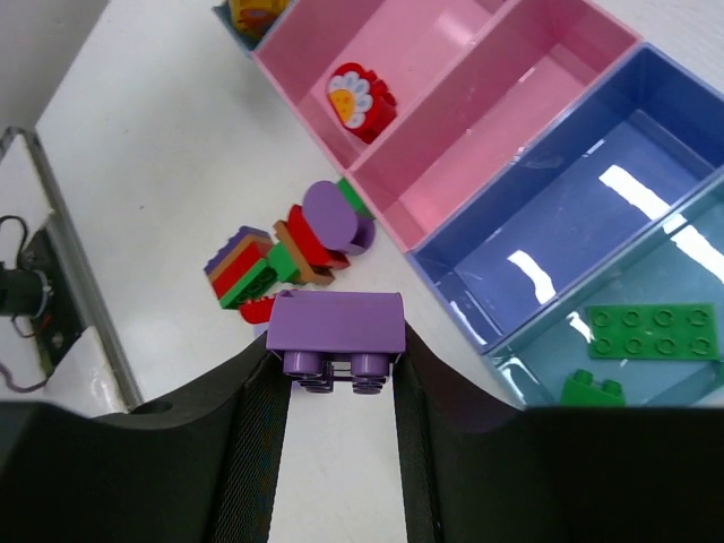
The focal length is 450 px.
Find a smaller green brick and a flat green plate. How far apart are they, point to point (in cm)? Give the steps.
Smaller green brick: at (591, 387), depth ≈ 25.0 cm
Flat green plate: at (651, 332), depth ≈ 25.6 cm
Offset in the image plane ≈ 4.9 cm
Depth offset = 25.6 − 25.0 = 0.6 cm
Total distance = √(offset in the image plane² + depth offset²) = √(4.9² + 0.6²) = 4.9 cm
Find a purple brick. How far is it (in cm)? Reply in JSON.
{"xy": [336, 320], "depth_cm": 10.4}
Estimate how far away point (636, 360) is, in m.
0.267
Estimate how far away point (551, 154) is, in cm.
26.3
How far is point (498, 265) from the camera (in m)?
0.315
